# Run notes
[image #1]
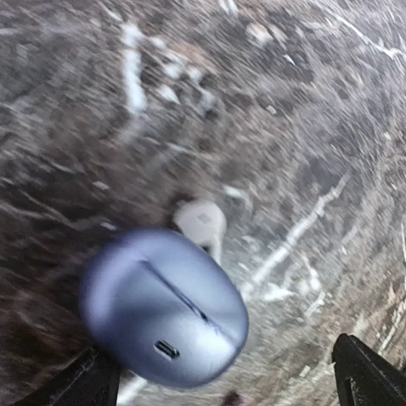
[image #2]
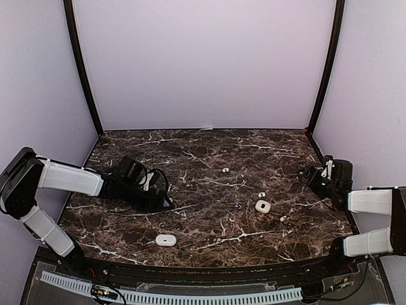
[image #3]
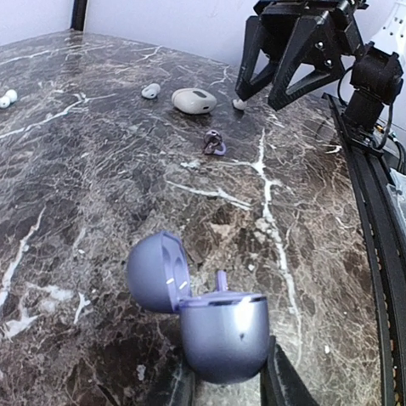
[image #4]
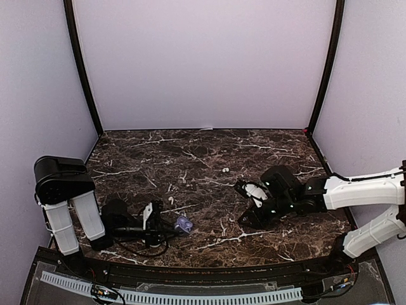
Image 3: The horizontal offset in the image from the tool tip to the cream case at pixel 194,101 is 0.035 meters left.
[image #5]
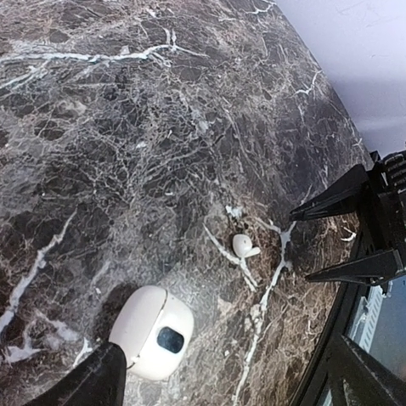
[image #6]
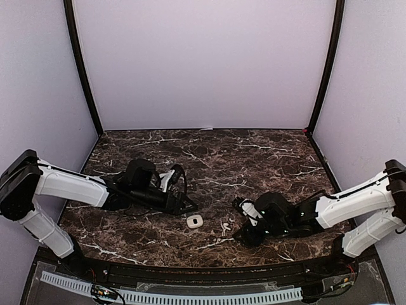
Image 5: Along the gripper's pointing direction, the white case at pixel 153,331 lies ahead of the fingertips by 0.040 meters.
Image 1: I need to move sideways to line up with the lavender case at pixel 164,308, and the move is 0.018 meters left.
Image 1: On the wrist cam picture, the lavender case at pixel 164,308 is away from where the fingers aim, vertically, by 0.029 meters up.
